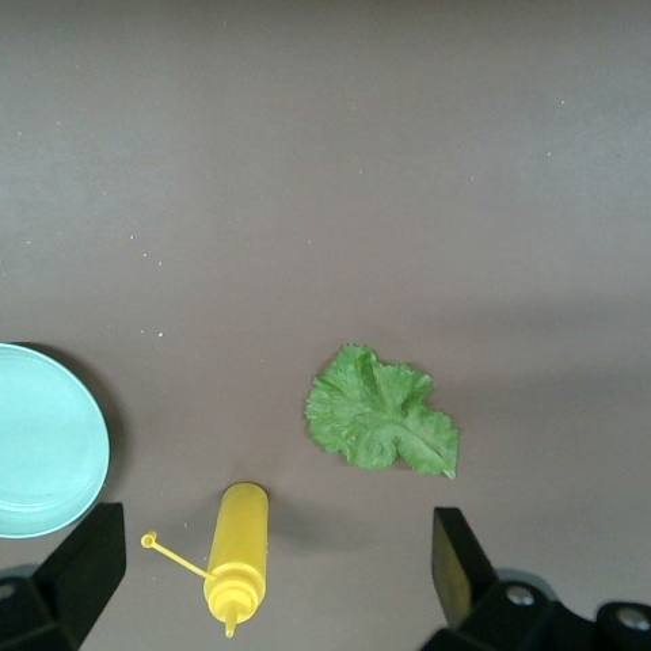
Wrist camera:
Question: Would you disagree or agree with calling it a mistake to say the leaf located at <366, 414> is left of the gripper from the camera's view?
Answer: Agree

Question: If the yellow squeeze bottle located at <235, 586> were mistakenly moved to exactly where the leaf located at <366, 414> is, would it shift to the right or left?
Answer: Right

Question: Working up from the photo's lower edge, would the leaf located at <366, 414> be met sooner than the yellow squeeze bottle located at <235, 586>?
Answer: No

